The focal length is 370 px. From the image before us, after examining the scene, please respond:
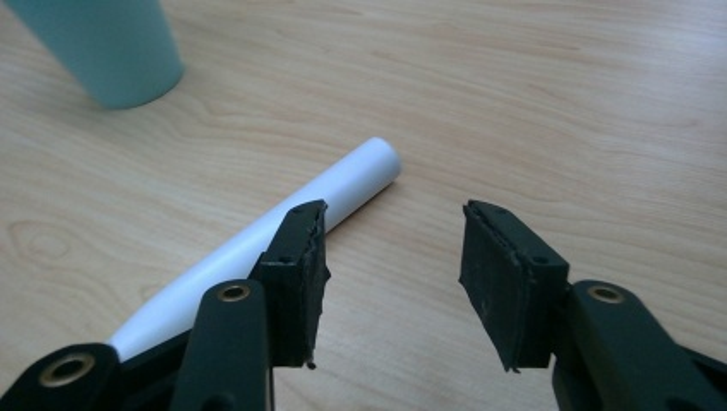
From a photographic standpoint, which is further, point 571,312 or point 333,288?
point 333,288

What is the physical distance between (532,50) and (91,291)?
318 millimetres

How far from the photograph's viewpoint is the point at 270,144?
23.2 cm

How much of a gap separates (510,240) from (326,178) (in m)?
0.118

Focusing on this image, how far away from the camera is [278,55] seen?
0.294 m

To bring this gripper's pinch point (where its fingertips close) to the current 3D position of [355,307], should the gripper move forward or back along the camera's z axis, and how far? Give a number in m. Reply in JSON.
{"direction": "forward", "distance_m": 0.053}

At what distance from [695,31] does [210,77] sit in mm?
369

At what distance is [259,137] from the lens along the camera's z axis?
0.236 metres

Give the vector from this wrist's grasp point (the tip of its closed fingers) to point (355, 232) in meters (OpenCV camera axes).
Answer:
(-0.012, 0.007, 0.077)

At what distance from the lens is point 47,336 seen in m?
0.165

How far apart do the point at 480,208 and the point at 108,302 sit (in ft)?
0.572

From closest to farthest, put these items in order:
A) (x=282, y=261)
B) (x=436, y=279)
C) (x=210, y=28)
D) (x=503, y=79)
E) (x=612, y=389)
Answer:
(x=612, y=389) → (x=282, y=261) → (x=436, y=279) → (x=503, y=79) → (x=210, y=28)

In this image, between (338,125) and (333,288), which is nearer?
(333,288)

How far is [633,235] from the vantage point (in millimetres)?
179

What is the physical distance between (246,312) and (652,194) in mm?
216

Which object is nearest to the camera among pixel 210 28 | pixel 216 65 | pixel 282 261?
pixel 282 261

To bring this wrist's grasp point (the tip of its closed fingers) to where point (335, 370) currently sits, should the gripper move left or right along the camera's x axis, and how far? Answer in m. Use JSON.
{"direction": "left", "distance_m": 0.020}

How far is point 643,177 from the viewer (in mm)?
200

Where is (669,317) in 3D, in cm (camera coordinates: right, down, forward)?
(12.8, 4.7, 15.5)

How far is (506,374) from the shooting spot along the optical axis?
0.145 meters

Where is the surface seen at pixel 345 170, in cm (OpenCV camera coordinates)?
(-0.9, -1.7, 18.5)

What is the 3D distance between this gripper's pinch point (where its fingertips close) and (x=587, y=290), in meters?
0.056

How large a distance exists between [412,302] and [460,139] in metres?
0.109

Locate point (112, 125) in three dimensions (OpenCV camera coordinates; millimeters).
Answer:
(-171, -54, 253)

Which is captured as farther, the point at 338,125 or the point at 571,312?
the point at 338,125

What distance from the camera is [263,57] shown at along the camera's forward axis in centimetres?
29.3

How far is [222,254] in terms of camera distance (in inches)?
6.52
